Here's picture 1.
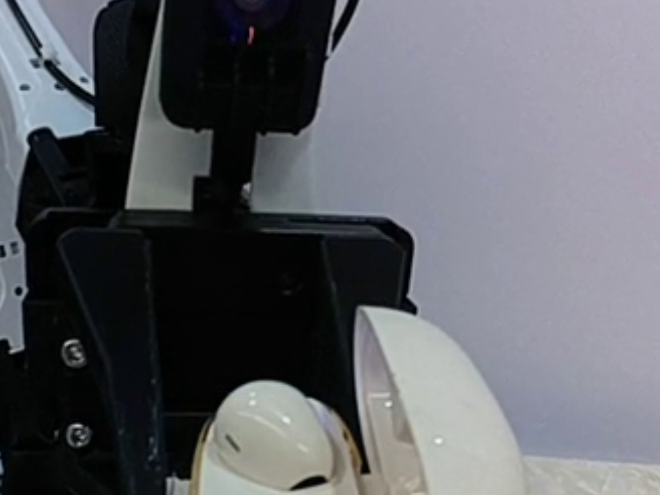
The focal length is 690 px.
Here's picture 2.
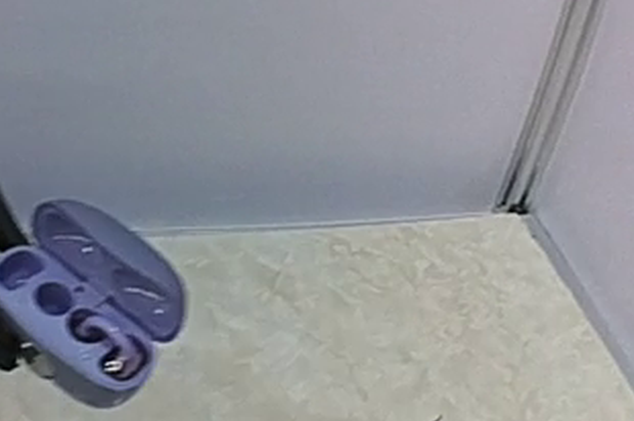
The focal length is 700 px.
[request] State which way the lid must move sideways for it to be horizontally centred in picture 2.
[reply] right
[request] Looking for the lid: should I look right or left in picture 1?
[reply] right
